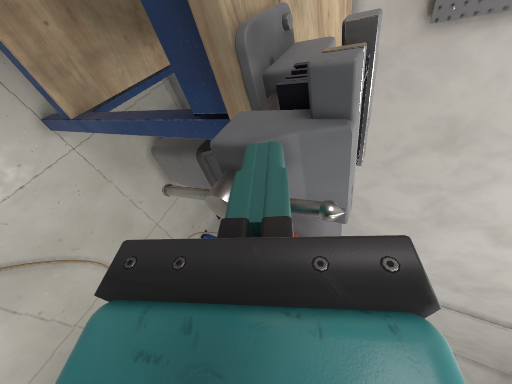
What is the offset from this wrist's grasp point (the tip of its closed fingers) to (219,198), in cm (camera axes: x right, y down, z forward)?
(-3.2, 1.9, 1.7)

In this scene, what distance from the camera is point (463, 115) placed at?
0.697m

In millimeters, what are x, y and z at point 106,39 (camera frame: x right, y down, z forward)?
(-465, -475, 668)

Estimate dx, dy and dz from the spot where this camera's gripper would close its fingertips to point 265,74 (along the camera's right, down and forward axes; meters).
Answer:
(0.003, -0.114, 0.105)

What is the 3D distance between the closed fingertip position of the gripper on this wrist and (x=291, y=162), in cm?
2.6

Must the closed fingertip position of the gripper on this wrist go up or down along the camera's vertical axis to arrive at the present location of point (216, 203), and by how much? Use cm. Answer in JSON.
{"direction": "down", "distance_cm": 2.3}

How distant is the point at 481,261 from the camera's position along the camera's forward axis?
3.561 ft

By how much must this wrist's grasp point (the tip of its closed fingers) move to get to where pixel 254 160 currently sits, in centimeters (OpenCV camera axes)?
(-0.8, -0.1, -2.4)

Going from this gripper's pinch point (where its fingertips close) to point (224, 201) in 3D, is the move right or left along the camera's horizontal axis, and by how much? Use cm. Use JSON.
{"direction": "left", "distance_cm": 2.9}

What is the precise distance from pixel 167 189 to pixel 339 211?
152mm

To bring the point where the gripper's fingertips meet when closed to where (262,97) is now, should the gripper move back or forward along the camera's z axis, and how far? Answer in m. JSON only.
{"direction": "forward", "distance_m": 0.116}

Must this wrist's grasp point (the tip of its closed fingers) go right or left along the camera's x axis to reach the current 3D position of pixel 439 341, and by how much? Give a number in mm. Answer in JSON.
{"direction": "right", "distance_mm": 31}

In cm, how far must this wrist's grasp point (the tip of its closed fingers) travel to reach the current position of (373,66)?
13.8

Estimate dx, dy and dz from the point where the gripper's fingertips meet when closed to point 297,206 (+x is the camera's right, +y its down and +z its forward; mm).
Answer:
(18, 23, -1)

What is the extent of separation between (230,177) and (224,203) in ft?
0.070

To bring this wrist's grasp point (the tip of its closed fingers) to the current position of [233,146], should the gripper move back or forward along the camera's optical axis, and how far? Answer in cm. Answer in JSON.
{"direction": "forward", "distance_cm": 1.9}

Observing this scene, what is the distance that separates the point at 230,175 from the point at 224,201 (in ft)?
0.074

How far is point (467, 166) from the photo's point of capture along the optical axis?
0.800 m

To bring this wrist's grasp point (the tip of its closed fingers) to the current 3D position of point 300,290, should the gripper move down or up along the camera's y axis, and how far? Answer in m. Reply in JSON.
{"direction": "down", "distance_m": 0.041}

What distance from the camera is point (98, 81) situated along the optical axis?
0.668m
